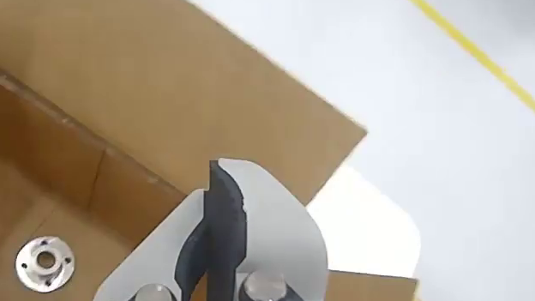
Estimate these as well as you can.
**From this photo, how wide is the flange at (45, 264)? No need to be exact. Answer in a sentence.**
To grasp the flange at (45, 264), the gripper must open about 6 centimeters.

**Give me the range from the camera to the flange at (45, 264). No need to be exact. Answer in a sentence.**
The estimated depth of the flange at (45, 264) from the camera is 42 centimeters.

